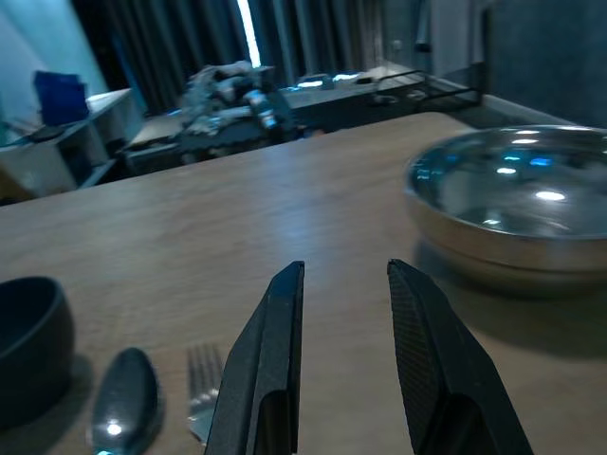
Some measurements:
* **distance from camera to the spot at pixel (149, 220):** 429mm
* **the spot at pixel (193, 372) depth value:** 238mm
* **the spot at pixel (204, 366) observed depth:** 238mm
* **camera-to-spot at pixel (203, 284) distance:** 319mm
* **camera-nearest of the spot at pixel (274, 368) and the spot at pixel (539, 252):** the spot at pixel (274, 368)
